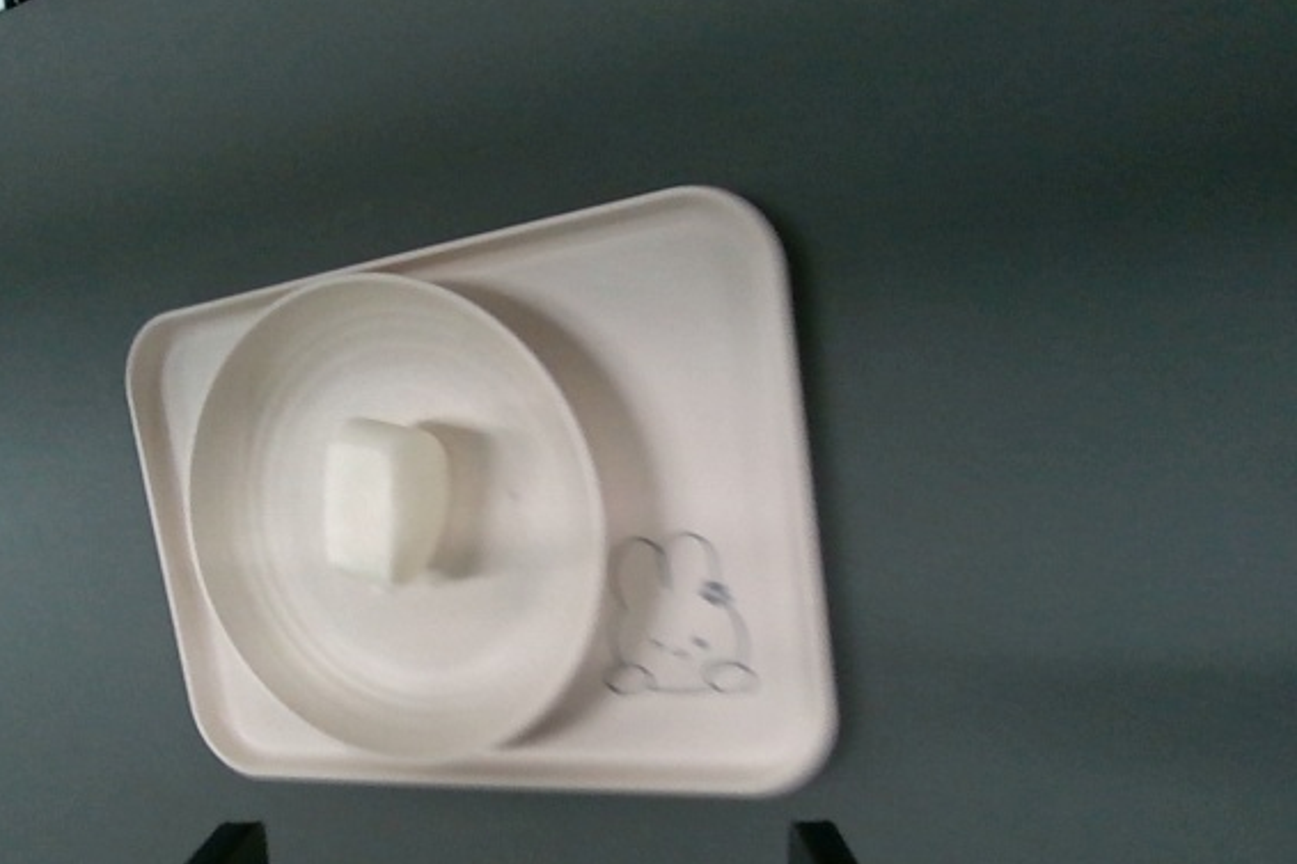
In the comparison between the tray and the plate, the closer to the camera is the tray.
The range from the camera to the bun is 318 millimetres.
The real width of the bun is roughly 47 millimetres.
